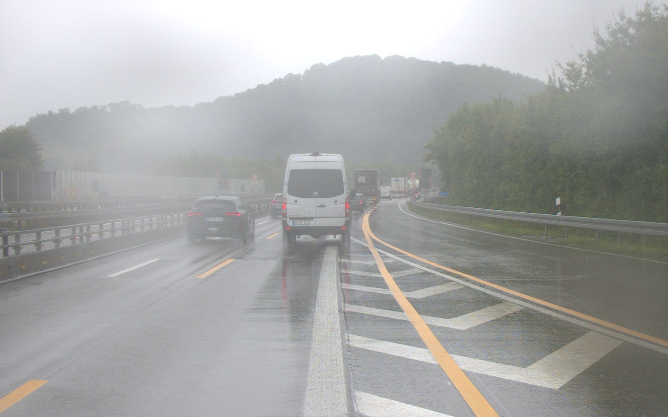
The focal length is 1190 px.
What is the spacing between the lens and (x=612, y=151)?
43714 mm

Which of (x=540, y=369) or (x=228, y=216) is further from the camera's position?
(x=228, y=216)

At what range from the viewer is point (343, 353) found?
37.6 feet

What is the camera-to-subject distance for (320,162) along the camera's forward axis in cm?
3336

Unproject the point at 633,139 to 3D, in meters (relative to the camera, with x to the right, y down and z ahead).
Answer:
(10.93, -2.33, 43.16)

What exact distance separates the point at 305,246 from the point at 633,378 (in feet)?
34.5

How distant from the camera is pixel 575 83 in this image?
54.7 meters

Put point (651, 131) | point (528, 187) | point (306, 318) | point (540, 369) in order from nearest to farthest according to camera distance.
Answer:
point (540, 369)
point (306, 318)
point (651, 131)
point (528, 187)

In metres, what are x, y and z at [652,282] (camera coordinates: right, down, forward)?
(7.11, 1.72, 26.44)

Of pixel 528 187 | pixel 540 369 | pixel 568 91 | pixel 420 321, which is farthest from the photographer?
pixel 528 187

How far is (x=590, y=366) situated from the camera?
10393mm

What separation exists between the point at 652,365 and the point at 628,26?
16860 mm

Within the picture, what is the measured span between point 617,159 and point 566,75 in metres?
11.3

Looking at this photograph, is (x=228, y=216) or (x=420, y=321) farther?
(x=228, y=216)

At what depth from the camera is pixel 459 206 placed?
67.5m

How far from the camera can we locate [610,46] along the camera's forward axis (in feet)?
138

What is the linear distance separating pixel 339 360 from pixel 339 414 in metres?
2.64

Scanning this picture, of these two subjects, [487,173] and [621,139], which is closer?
[621,139]

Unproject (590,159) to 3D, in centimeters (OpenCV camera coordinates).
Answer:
(1056, -182, 4872)

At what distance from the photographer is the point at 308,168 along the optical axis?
33383 mm

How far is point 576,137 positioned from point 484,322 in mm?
40536

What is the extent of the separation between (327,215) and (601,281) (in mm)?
9076

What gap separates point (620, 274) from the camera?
26.6 metres
